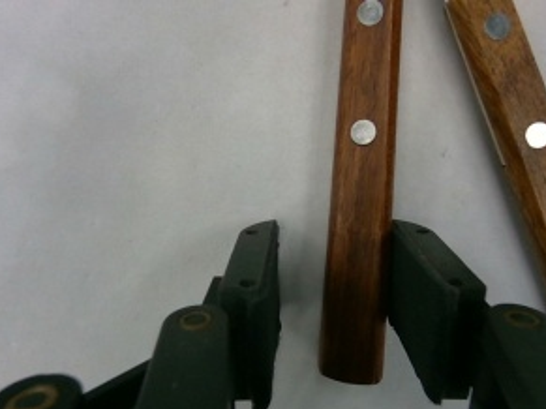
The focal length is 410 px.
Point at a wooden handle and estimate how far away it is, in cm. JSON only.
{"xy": [359, 197], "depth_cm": 9.4}
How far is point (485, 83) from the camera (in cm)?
9.5
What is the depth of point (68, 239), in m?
0.11
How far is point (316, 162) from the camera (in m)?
0.11
